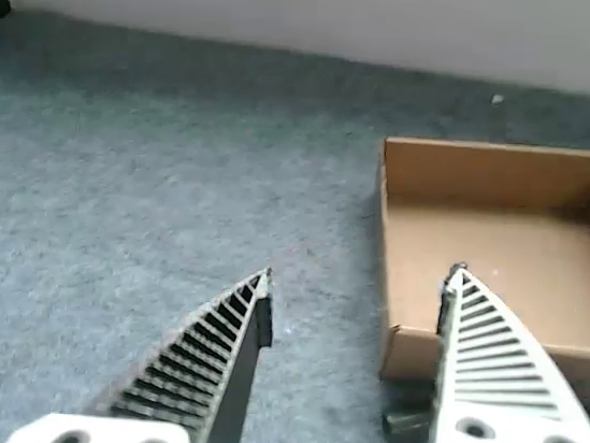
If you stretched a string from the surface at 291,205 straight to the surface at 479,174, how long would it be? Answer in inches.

Best guess: 5.3 inches.

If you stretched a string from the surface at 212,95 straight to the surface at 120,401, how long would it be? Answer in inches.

Best guess: 15.4 inches.

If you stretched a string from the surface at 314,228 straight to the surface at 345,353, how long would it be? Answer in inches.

Best guess: 3.7 inches.

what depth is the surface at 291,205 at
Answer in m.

0.351 metres.

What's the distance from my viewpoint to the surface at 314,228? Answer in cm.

I'd say 33.6 centimetres.

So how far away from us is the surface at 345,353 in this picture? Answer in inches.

Depth: 10.8 inches.

